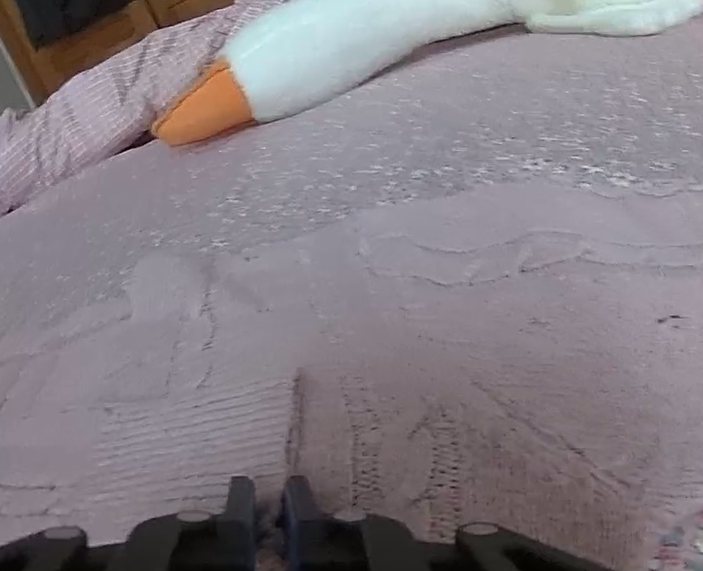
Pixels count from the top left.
(1) Quick one: the point at (509,301) nearer the lens than the point at (306,147)? Reply YES or NO.
Solution: YES
(2) Depth of the point at (143,171) from the viewer in cm?
Solution: ~64.5 cm
(3) Between the point at (226,370) and the point at (372,63), which is nearer the lens?
Solution: The point at (226,370)
(4) Tell me the distance between the point at (226,370) and the point at (143,171). Answer in cm.
Solution: ~48.6 cm
(5) Let me know the depth of the point at (365,246). Answer in cm.
Solution: ~27.8 cm
(6) How far is the point at (222,242) located from the point at (365,246) in cm?
Solution: ~11.6 cm
(7) what depth is the point at (222,242) at
Answer in cm.
Solution: ~35.9 cm
